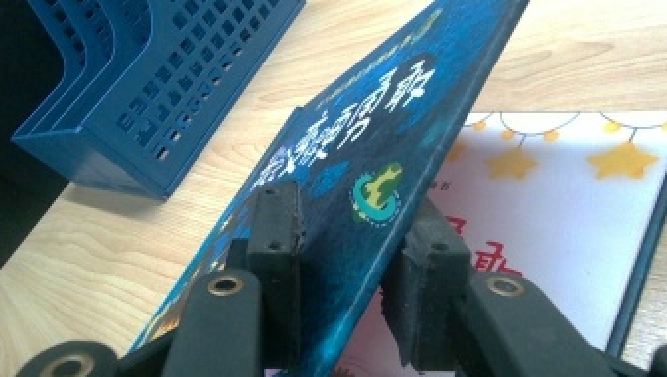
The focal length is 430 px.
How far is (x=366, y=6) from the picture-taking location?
37.3 centimetres

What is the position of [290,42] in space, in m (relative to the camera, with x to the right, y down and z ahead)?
(-0.042, -0.142, 0.418)

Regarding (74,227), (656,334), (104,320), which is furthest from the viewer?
(74,227)

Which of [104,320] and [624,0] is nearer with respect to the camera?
[624,0]

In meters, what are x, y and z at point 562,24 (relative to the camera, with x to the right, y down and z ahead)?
(0.117, -0.084, 0.230)

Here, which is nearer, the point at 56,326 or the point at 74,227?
the point at 56,326

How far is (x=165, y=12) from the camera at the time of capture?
348 mm

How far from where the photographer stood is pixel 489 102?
0.735ft

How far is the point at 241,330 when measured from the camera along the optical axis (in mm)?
61

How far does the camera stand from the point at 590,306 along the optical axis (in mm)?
143

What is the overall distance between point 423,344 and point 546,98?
6.55 inches

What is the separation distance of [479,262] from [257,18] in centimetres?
34.0

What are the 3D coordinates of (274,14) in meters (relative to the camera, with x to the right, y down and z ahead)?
(-0.060, -0.176, 0.433)

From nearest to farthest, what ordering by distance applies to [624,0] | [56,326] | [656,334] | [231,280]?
1. [231,280]
2. [656,334]
3. [624,0]
4. [56,326]

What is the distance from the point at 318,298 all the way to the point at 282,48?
369 mm

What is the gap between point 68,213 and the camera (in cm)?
47.7

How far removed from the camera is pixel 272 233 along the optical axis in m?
0.084

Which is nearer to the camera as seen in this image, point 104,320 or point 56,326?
point 104,320

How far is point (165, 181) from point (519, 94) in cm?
27.4

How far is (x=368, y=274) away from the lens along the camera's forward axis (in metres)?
0.080

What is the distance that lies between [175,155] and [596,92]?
300mm

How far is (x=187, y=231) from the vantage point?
1.013 ft
